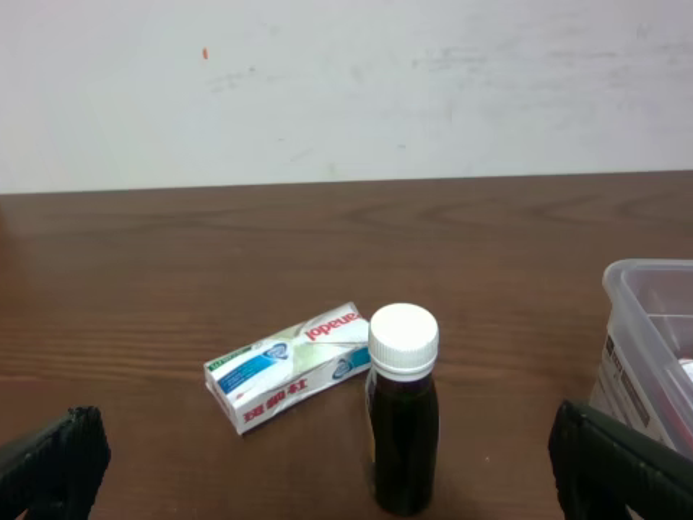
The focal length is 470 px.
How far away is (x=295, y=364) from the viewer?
29.3cm

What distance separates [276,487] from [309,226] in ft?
1.020

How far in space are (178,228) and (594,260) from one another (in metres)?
0.433

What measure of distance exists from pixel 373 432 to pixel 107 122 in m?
0.562

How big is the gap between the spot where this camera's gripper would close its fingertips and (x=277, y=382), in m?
0.195

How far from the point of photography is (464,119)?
57.4 cm

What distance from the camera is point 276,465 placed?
0.883 feet

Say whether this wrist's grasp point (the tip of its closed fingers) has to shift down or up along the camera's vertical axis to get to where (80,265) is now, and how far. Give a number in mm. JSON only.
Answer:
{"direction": "up", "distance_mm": 29}

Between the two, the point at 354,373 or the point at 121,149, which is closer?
the point at 354,373

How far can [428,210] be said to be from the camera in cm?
54.2

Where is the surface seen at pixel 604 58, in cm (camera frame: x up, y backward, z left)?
(22.2, -53.2, -28.3)

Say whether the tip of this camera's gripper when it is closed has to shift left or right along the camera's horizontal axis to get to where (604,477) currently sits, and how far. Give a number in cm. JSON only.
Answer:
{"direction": "right", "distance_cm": 5.0}

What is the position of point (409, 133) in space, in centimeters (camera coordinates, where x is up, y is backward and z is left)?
(15.6, -58.5, -7.6)

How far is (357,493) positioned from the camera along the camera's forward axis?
9.99 inches

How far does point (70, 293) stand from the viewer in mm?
430

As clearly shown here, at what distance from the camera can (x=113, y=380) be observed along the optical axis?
1.086ft

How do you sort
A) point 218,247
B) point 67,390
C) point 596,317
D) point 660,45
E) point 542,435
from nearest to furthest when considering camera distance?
point 542,435, point 67,390, point 596,317, point 218,247, point 660,45

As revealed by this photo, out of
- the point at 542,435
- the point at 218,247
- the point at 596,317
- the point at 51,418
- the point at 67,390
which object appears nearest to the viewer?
the point at 542,435

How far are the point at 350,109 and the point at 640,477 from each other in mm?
547

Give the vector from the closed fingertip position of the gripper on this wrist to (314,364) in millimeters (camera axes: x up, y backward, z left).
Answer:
(-32, -202, 14)

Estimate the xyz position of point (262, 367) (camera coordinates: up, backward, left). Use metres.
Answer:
(-0.067, -0.290, 0.053)

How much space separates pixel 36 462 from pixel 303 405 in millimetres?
245

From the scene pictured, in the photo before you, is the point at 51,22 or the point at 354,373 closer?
the point at 354,373

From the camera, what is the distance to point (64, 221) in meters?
0.567

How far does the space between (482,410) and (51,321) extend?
36.0 centimetres

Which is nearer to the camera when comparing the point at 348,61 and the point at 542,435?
the point at 542,435

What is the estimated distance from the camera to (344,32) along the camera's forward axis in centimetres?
52.7
